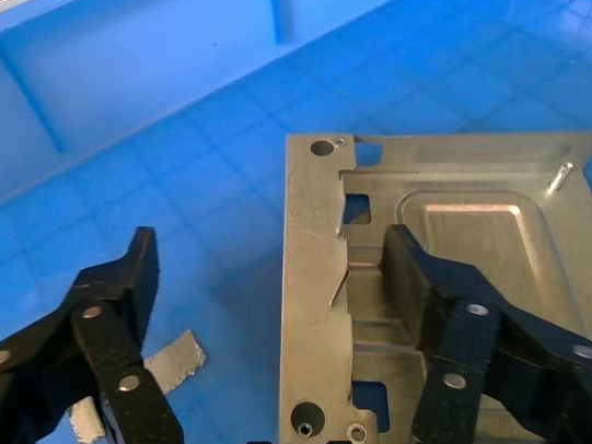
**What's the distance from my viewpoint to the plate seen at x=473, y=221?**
7.8in

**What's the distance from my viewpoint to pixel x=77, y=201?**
9.0in

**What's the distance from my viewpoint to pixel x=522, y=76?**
10.2in

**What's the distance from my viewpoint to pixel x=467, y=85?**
10.2in

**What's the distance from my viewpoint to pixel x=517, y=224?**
7.8in

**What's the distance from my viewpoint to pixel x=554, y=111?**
9.6in

